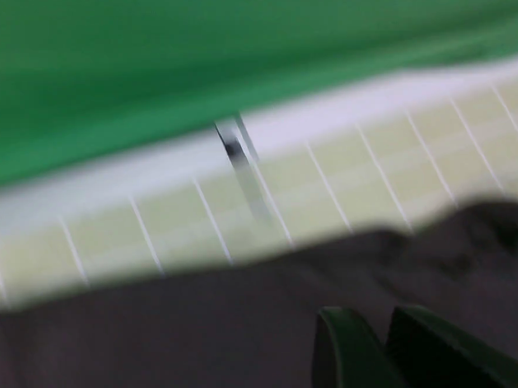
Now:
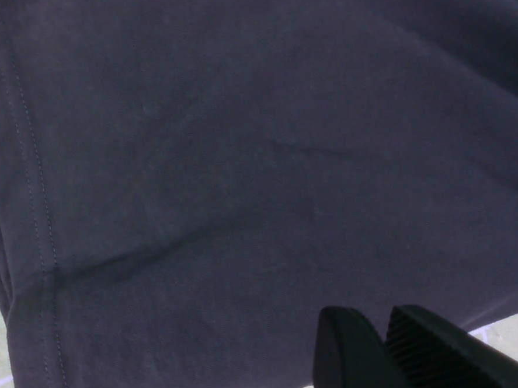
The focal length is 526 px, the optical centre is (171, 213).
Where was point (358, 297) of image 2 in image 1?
out of view
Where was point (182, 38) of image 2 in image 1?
[175, 374]
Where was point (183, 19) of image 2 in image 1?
[175, 359]
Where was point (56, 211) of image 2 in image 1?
out of view
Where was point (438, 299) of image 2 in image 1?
out of view
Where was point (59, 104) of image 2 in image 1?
out of view
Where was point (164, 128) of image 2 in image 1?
out of view
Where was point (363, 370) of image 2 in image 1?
on the gripper
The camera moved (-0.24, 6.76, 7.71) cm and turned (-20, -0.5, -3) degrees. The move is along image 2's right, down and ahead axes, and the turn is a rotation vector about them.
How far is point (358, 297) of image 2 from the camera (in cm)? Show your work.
In image 1: out of view, so can't triangulate
Estimated depth: about 27.1 cm
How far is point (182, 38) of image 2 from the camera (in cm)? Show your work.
In image 1: (175, 374)
Lens distortion: small
With the camera's turn undone = (175, 374) rotated by (20, 0.5, 3) degrees = (176, 186)
Parallax in y = 186 - 38 = 148 px
Pixels from centre = 186 - 213 = -27 px
Depth = (focal length * move down - pixels from centre * move ahead) / parallax = (526 * 6.76 - (-27) * 7.71) / 148 = (3555.76 - (-208.17)) / 148 = 3763.93 / 148 = 25.4 cm
